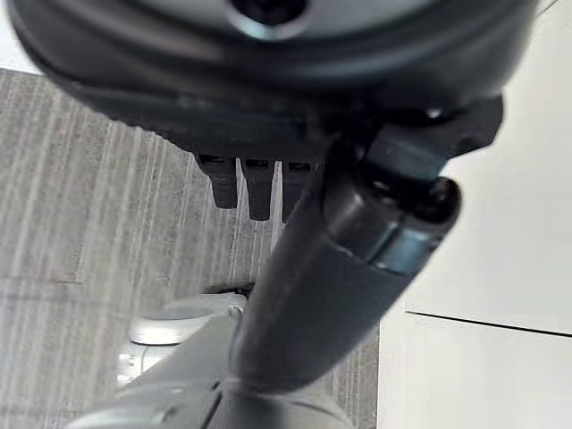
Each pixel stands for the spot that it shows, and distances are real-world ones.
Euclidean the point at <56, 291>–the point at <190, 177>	12.2 inches.
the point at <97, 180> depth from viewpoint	20.4 inches.
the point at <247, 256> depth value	21.9 inches.
